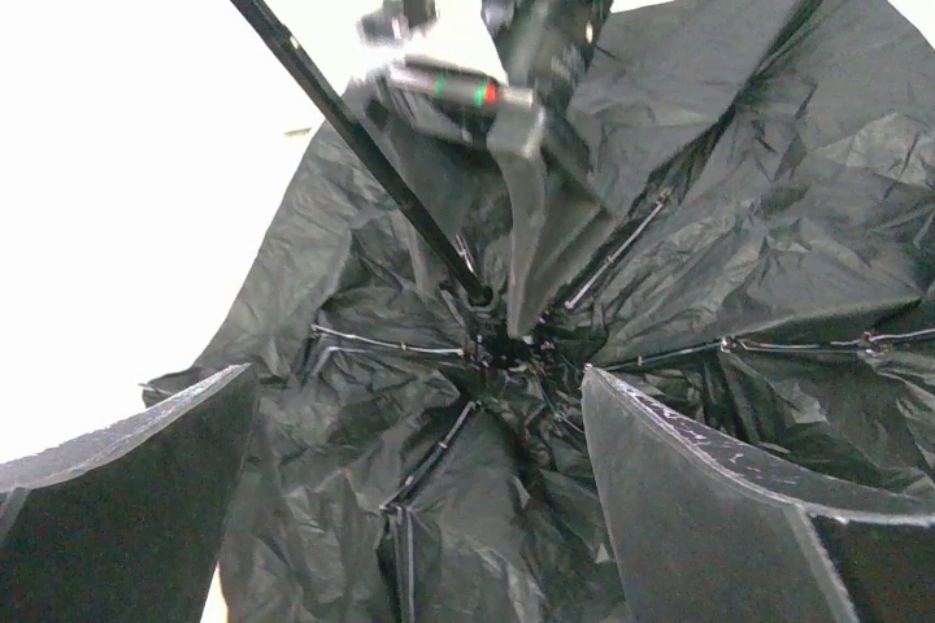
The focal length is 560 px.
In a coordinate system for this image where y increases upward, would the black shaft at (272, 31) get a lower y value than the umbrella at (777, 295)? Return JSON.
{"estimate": "no"}
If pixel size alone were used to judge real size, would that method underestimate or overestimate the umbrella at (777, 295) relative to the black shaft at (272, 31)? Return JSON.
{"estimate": "underestimate"}
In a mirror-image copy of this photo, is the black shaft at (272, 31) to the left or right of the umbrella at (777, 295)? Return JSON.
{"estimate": "right"}
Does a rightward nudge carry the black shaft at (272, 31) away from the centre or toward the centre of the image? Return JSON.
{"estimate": "toward the centre"}
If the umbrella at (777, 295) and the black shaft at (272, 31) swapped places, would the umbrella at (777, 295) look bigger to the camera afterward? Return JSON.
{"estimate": "yes"}
